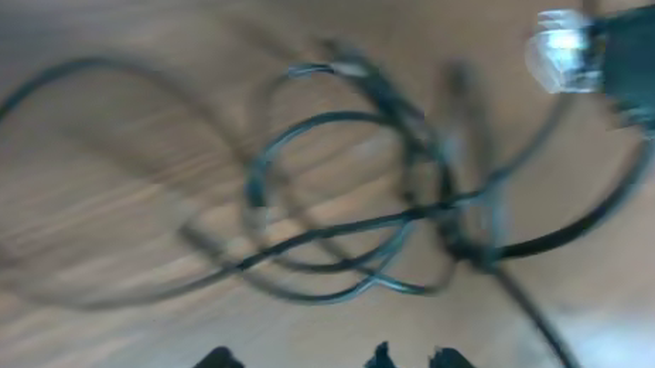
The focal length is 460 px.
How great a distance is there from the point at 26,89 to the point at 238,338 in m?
0.206

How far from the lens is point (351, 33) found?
429 millimetres

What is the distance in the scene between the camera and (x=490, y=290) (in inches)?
16.78

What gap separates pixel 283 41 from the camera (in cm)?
39.1

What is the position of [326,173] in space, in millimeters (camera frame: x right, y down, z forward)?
(-1, -8, 375)

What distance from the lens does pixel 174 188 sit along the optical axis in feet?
1.030

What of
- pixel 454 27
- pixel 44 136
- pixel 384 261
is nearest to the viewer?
pixel 44 136

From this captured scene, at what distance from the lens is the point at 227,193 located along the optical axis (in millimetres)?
331

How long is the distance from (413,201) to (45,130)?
0.930ft

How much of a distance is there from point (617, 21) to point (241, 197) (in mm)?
271

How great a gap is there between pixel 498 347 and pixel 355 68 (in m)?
0.287

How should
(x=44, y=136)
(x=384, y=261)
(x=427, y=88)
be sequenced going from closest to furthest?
(x=44, y=136)
(x=384, y=261)
(x=427, y=88)

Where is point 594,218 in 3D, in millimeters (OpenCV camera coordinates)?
(317, 41, 534)

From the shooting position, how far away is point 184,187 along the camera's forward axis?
0.318 metres

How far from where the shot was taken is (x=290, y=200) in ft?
1.159

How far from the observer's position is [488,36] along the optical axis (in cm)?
52.8

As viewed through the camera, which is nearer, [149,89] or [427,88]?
[149,89]

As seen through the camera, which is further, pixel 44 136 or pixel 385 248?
pixel 385 248

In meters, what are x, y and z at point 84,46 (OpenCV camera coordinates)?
(-0.161, -0.091, 0.312)

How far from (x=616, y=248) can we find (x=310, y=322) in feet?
1.374

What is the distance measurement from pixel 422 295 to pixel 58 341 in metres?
0.268

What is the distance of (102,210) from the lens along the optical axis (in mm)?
289

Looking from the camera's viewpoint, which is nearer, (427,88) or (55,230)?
(55,230)
